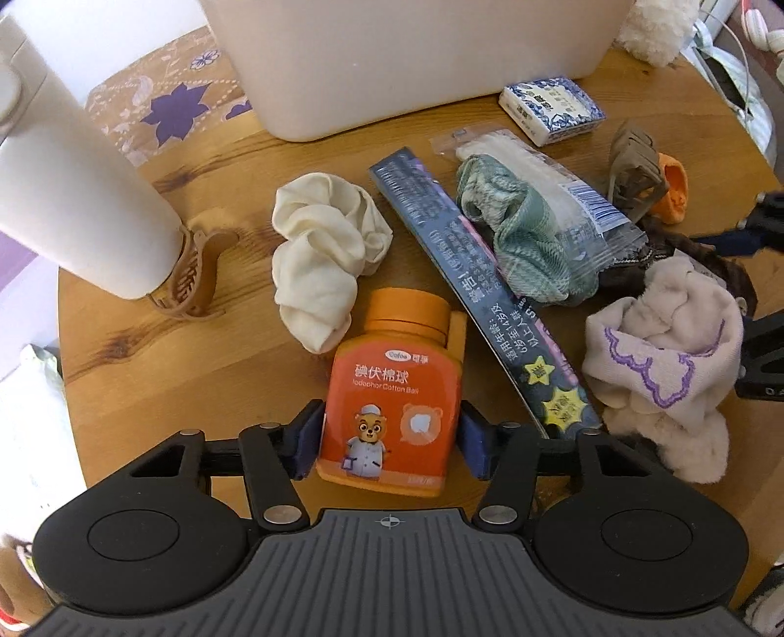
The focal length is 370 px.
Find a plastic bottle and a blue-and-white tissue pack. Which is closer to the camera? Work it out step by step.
Plastic bottle: at (393, 399), depth: about 12.1 cm
Blue-and-white tissue pack: at (551, 109), depth: about 17.9 cm
Depths: 12.1 < 17.9
Answer: plastic bottle
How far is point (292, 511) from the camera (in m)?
0.06
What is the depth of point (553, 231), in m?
0.14
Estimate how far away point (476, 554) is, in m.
0.05
